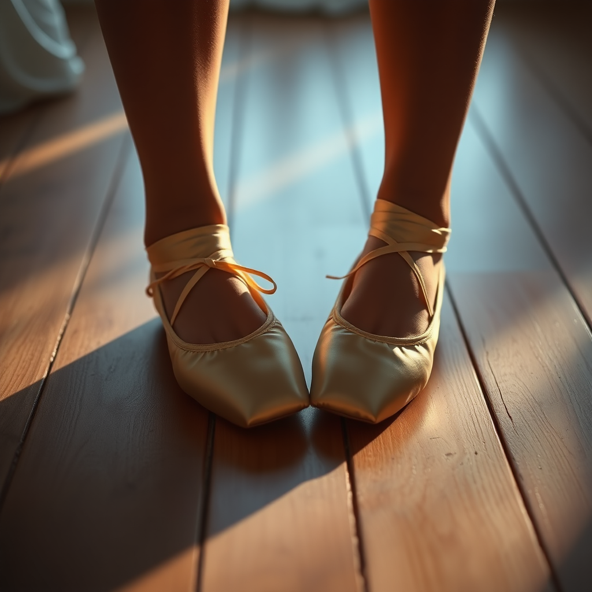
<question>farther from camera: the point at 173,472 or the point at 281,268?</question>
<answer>The point at 281,268 is further away.</answer>
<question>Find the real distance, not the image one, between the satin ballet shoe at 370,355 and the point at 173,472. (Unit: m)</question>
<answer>0.159 m or so.</answer>
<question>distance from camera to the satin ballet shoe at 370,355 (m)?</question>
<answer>Roughly 0.732 m from the viewpoint.</answer>
